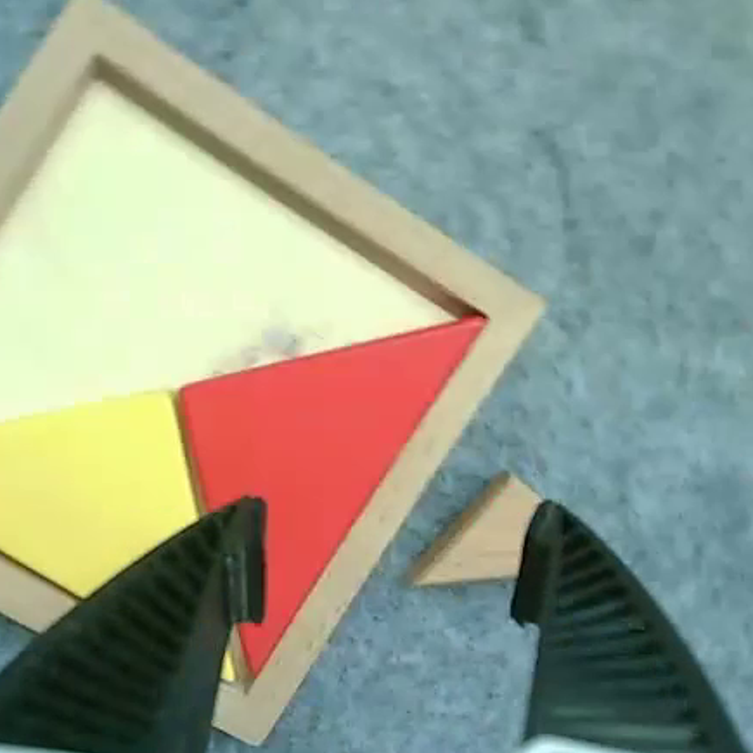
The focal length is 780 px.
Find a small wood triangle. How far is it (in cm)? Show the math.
Pixel: (476, 539)
Opposite edges: (451, 584), (534, 494)
Apparent size = sqrt((534 - 451)^2 + (584 - 494)^2) = 122 px
Actual size: about 2.8 cm
Depth = focal length * actual size / apparent size = 780 * 2.8 / 122 = 17.9 cm
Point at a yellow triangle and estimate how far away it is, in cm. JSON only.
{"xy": [37, 480], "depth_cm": 16.8}
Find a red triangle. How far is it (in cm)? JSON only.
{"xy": [333, 416], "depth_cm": 17.0}
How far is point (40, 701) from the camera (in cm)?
8.2
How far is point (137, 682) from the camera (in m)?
0.09
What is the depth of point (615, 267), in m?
0.18
